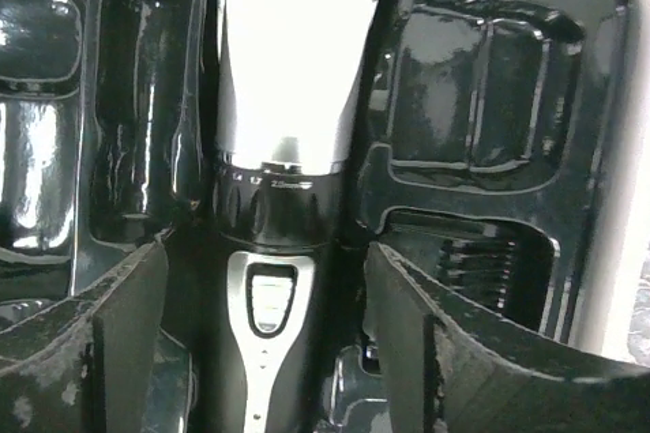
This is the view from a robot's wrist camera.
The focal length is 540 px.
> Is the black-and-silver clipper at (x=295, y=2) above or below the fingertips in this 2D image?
above
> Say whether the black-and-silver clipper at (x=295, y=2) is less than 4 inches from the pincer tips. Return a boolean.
true
